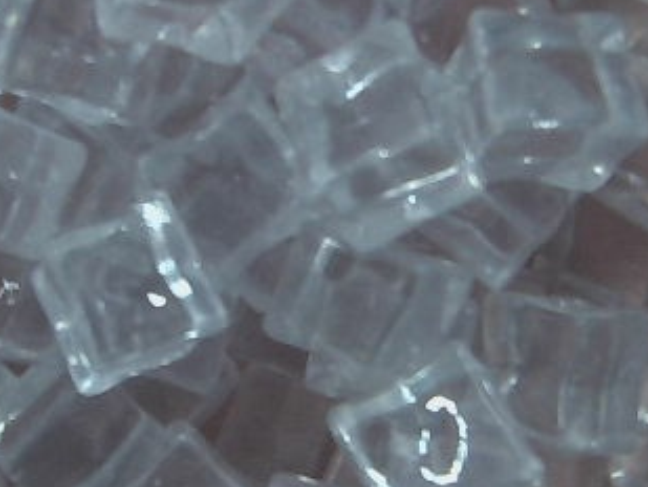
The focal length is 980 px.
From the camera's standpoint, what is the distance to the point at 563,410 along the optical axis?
0.575 feet

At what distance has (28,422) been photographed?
163 mm

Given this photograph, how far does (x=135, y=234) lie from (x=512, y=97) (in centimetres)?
6.2

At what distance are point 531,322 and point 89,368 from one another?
0.08 metres

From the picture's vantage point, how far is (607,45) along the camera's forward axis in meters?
0.16

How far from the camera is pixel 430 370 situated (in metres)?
0.16

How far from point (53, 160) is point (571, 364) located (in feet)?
0.31

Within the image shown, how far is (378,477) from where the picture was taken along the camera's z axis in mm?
162

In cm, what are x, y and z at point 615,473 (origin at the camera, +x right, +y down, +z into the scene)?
(5.2, 4.1, 18.1)

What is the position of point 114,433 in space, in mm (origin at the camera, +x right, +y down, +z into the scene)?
(-36, 33, 168)

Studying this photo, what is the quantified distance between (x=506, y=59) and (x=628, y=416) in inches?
2.65

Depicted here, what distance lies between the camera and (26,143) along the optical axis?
0.493 feet

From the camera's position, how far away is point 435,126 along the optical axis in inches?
5.99

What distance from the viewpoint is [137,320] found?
0.15 metres

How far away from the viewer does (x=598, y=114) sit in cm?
15.4

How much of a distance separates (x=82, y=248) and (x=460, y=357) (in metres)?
0.06

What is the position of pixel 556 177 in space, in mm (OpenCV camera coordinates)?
(37, -11, 161)
